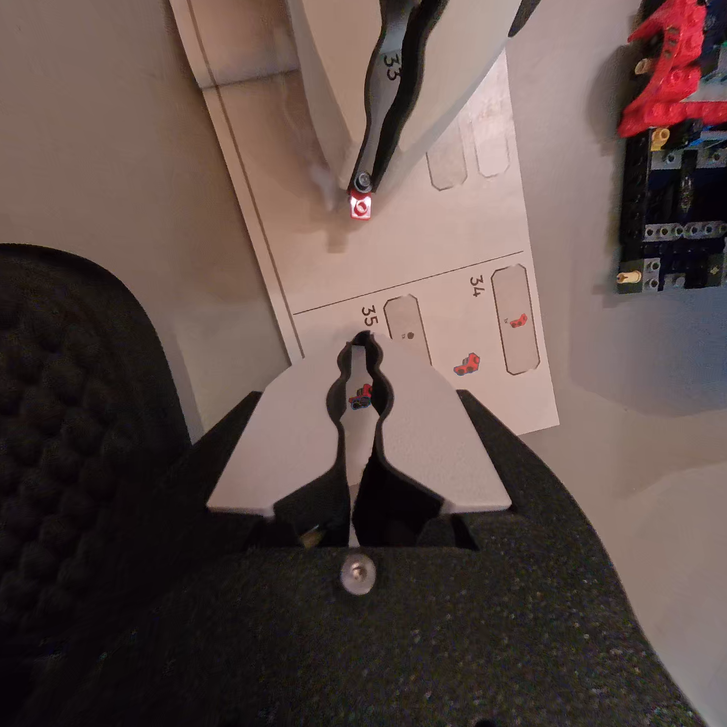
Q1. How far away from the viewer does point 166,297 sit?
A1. Roughly 13.6 cm.

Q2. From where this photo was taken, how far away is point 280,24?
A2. Roughly 11.6 cm.

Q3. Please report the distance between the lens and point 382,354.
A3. Roughly 11.2 cm.

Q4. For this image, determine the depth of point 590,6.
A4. Roughly 13.3 cm.

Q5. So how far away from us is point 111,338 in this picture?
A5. Roughly 12.2 cm.

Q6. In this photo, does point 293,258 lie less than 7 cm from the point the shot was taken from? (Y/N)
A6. N.

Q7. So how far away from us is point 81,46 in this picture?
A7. Roughly 11.6 cm.

